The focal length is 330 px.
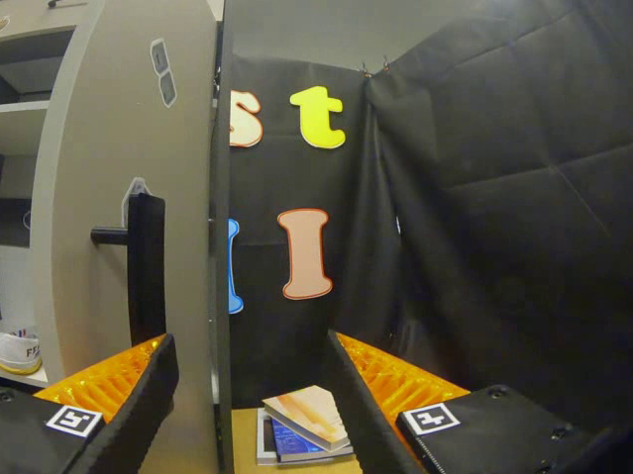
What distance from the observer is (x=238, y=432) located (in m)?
0.670

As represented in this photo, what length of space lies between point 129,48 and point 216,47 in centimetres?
27.6

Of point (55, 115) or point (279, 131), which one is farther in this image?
point (279, 131)

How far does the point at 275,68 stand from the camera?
1.026m

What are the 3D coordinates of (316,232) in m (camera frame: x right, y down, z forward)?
(0.001, -0.018, 1.036)

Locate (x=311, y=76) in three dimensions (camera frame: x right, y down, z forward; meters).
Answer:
(0.008, -0.693, 1.081)

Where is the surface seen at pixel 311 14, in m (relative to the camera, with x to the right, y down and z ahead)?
(0.040, -1.070, 1.049)

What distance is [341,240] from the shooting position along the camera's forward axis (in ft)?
3.515

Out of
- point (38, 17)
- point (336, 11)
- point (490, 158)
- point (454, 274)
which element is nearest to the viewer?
point (38, 17)

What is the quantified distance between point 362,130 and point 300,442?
114.4cm

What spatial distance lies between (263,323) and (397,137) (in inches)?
32.59

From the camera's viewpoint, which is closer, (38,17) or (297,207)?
(38,17)

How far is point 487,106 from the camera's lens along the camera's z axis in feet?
2.267

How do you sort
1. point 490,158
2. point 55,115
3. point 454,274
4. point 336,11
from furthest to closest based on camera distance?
point 336,11 > point 454,274 > point 490,158 > point 55,115

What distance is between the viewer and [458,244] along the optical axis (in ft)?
2.781

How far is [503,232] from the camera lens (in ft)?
2.262

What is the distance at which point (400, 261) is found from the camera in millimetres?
1090

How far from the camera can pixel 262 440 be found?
0.600 meters

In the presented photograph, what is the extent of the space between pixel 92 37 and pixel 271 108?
3.187 ft

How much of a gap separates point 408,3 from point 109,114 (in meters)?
1.538

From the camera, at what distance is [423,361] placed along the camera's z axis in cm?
97.7

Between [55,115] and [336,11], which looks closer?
[55,115]

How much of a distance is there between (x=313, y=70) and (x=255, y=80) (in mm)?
258
